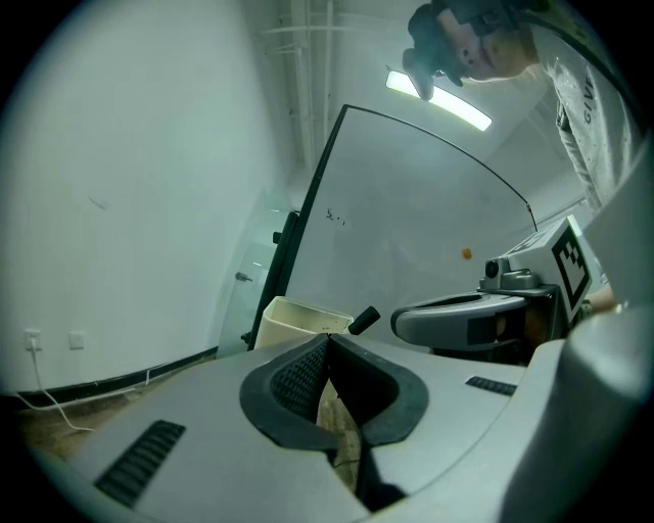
Need depth of pixel (361, 217) from the camera. Answer in metres.
Somewhere near 0.34 m.

Between pixel (255, 337) and pixel (186, 273), what's closest to the camera?
The nearer one is pixel (255, 337).

Assess if pixel (301, 158) is at a larger distance from the camera than pixel (218, 304). True or false?
True

Estimate how far from the lens pixel (217, 241) is. Answer in metres.
It's roughly 1.50 m from the lens.

Is pixel (239, 277) in excess of 4 m from the lens? True or false?
False

how far between pixel (217, 241) and pixel (361, 217)
Answer in metres.
My estimate is 1.76 m.

